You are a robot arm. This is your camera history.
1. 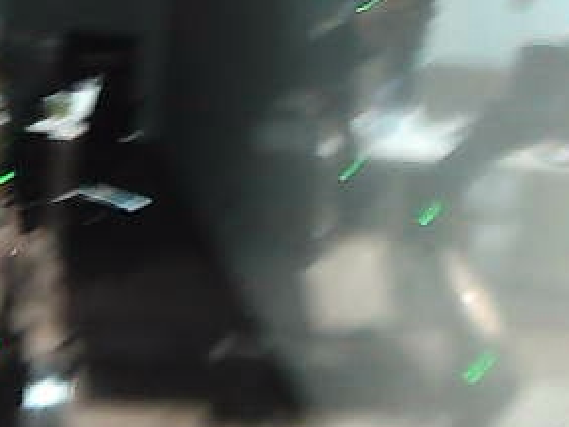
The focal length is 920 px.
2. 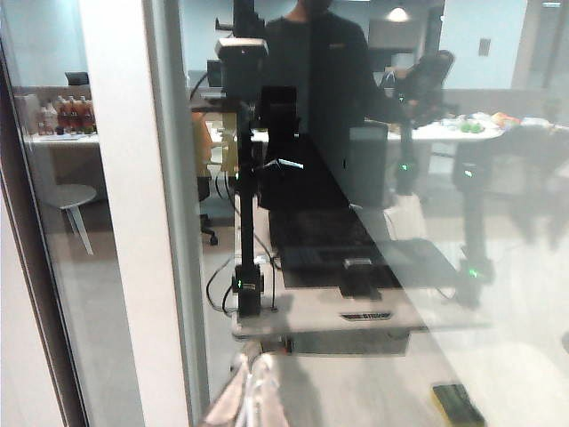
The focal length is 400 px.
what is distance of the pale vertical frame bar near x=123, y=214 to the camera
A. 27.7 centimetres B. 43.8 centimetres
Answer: A.
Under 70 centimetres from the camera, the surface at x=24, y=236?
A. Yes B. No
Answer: A.
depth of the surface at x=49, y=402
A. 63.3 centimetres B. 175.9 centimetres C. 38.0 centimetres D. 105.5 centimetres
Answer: C.
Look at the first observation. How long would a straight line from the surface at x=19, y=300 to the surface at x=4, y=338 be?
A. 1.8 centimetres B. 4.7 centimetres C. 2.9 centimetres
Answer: B.
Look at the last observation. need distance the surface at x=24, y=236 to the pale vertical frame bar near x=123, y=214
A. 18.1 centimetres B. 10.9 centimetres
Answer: B.
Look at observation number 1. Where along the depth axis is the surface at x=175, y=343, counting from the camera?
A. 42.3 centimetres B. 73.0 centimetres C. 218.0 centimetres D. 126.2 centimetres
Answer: D.
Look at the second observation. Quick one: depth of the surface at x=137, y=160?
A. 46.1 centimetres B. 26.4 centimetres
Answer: B.
